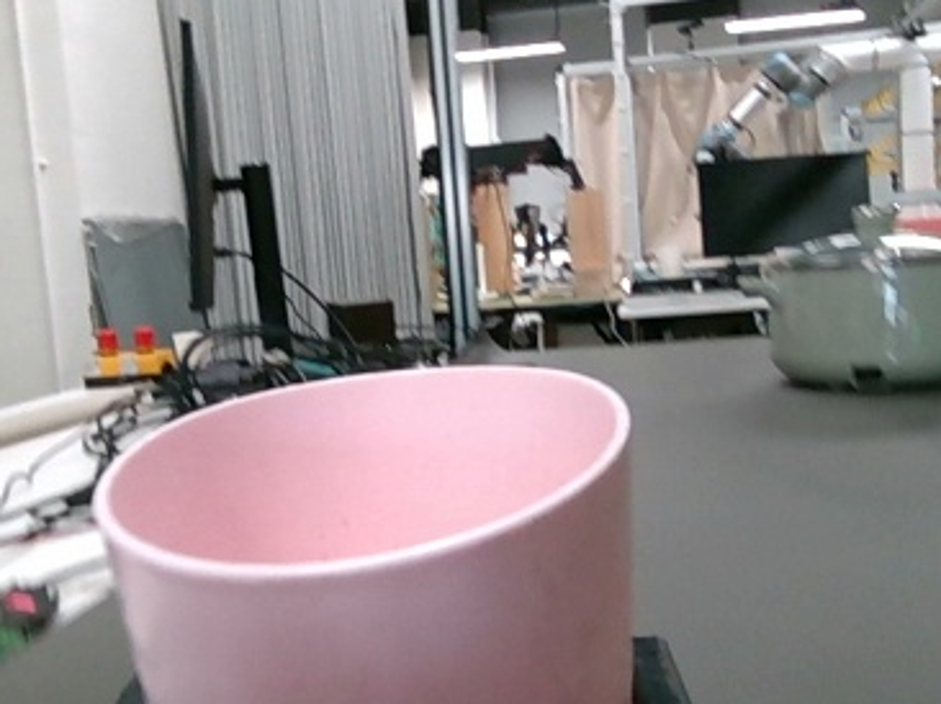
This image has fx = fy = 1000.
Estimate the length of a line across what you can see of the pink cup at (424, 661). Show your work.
Real span ≈ 5.9 cm
Endpoints: (134, 661), (631, 661)
Apparent span = 631 − 134 = 497 px
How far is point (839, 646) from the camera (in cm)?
43.6
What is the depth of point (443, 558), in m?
0.098
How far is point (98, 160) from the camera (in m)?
2.597
